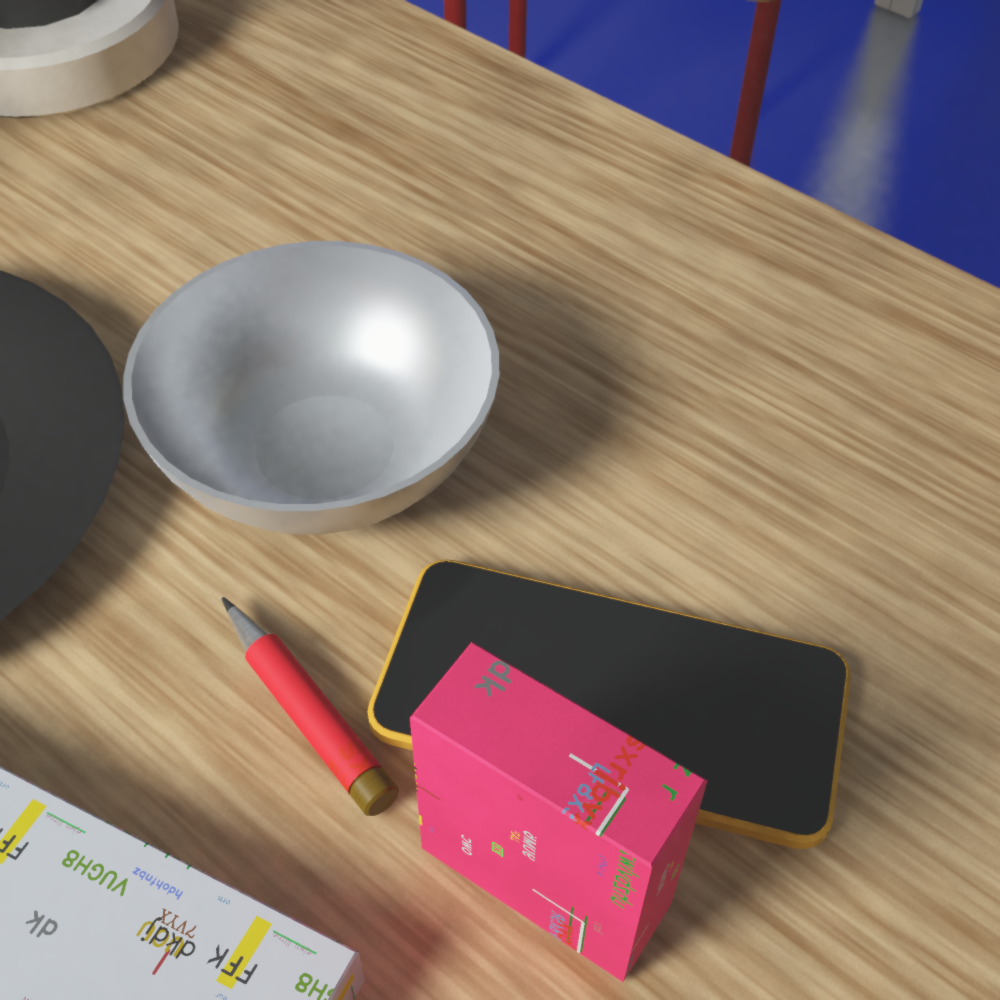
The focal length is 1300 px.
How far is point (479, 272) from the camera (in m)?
0.603
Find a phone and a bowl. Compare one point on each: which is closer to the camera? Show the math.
Phone: pixel (646, 686), depth ≈ 45.8 cm
Bowl: pixel (312, 385), depth ≈ 55.1 cm
Compare the depths: 45.8 < 55.1
Closer to the camera: phone
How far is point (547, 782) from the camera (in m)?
0.347
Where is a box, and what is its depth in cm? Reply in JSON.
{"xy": [551, 808], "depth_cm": 34.4}
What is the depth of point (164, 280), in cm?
59.8
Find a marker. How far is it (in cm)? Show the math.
Position in the image: (314, 715)
Edge pixels: (288, 715), (320, 690)
Apparent size = √((320 - 288)² + (715 - 690)²) = 41 px
True size ≈ 1.4 cm
Distance = focal length · true size / apparent size = 1300 · 1.4 / 41 = 44.4 cm
